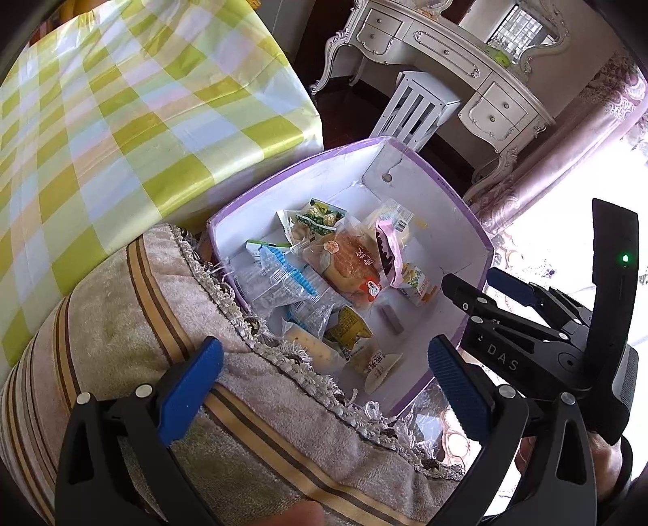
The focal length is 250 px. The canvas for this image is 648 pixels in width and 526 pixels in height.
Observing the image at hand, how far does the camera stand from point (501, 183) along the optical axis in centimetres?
91.7

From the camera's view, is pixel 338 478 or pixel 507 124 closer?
pixel 338 478

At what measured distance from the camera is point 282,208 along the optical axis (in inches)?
12.03

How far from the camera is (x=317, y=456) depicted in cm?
7.9

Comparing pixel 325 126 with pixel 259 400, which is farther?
pixel 325 126

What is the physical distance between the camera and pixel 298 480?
0.069 meters

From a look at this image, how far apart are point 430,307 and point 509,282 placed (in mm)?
185

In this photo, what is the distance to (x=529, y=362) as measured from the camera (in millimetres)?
81

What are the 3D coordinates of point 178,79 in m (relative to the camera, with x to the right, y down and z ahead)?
(-0.200, -0.260, 0.222)

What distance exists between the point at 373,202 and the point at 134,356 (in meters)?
0.405

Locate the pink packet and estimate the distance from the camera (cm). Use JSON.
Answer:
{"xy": [387, 251], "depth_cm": 29.0}

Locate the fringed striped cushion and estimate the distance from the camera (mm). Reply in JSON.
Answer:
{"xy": [142, 304], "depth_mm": 108}

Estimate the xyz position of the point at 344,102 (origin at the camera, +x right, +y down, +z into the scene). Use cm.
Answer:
(12.6, -110.2, 138.5)

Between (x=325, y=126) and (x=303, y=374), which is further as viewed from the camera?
(x=325, y=126)

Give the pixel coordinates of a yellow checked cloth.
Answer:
[101, 101]

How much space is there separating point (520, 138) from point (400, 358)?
1195mm

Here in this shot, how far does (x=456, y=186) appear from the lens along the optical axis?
4.533 ft

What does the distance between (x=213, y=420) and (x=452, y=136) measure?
1.850 m

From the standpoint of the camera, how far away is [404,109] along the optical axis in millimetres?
921

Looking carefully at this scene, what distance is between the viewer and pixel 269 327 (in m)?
0.281
